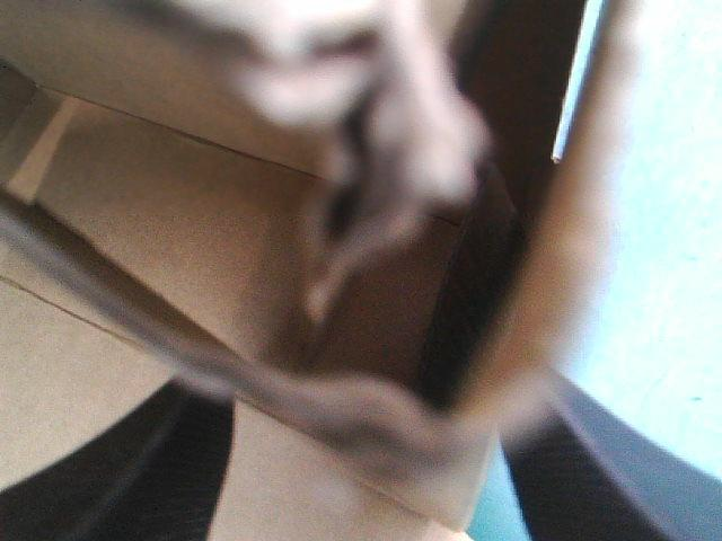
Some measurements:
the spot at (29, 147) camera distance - 30.3 centimeters
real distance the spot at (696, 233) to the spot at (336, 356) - 15.8 centimeters
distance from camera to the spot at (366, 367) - 22.7 centimeters
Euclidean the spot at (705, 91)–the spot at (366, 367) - 20.6 centimeters
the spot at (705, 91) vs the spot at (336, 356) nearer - the spot at (336, 356)
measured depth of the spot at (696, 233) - 23.5 centimeters
